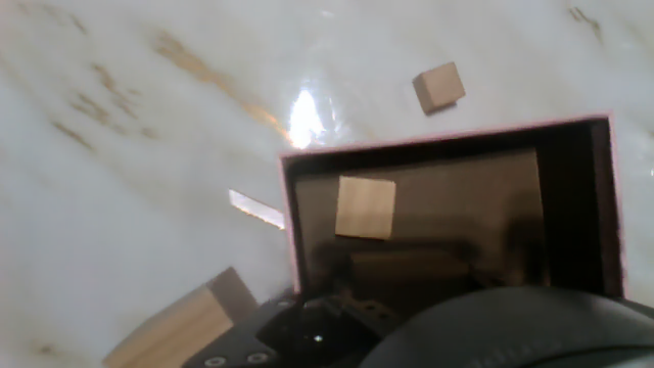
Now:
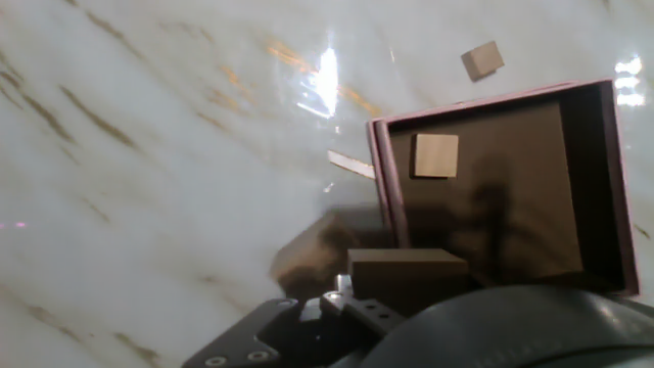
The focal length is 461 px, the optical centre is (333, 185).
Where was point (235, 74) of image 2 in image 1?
[114, 80]
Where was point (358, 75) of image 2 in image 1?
[277, 94]
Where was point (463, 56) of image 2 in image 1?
[414, 81]
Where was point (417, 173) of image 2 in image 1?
[338, 229]
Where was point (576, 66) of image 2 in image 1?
[559, 107]
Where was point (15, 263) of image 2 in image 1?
out of view
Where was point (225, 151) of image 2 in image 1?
[91, 181]
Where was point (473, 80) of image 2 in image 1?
[427, 113]
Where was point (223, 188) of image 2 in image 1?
[83, 230]
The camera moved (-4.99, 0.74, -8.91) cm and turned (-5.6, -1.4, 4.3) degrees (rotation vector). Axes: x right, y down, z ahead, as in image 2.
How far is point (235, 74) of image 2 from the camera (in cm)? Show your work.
Same point in image 1: (114, 80)
Lens distortion: small
Corrected for the turn = (114, 80) rotated by (5.6, 1.4, -4.3) degrees = (113, 50)
Parallax in x = 113 - 235 = -122 px
Pixels from centre = 113 - 333 = -220 px
Depth = (focal length · move right - pixels from centre · move ahead) / parallax = (461 · (-4.99) - (-220) · (-8.91)) / (-122) = (-2300.39 - 1960.2) / (-122) = -4260.59 / (-122) = 34.9 cm
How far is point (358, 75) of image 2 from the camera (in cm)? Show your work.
Same point in image 1: (277, 94)
Lens distortion: small
Corrected for the turn = (277, 94) rotated by (5.6, 1.4, -4.3) degrees = (279, 51)
Parallax in x = 279 - 358 = -79 px
Pixels from centre = 279 - 333 = -54 px
Depth = (focal length · move right - pixels from centre · move ahead) / parallax = (461 · (-4.99) - (-54) · (-8.91)) / (-79) = (-2300.39 - 481.14) / (-79) = -2781.53 / (-79) = 35.2 cm
